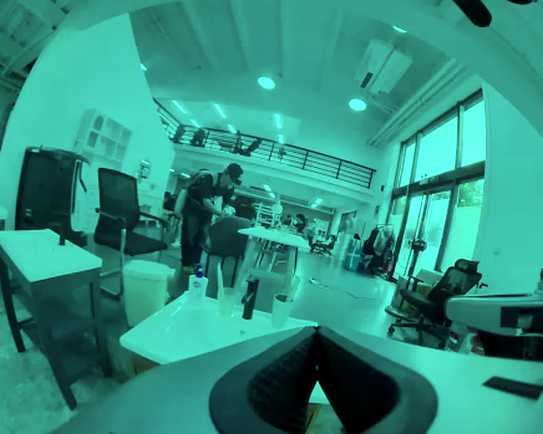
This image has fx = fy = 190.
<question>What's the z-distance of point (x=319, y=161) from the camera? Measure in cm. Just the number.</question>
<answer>622</answer>
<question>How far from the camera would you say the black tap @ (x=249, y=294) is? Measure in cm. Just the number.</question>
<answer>70</answer>
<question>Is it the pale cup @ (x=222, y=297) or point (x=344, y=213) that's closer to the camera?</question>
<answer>pale cup @ (x=222, y=297)</answer>
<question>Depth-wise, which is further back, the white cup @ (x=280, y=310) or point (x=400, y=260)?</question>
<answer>point (x=400, y=260)</answer>
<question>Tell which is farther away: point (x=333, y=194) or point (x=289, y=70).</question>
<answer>point (x=333, y=194)</answer>
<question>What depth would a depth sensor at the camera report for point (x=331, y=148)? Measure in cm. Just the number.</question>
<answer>611</answer>
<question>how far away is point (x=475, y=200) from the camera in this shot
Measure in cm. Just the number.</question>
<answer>200</answer>
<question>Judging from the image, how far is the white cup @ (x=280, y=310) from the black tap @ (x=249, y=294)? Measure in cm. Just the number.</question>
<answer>14</answer>
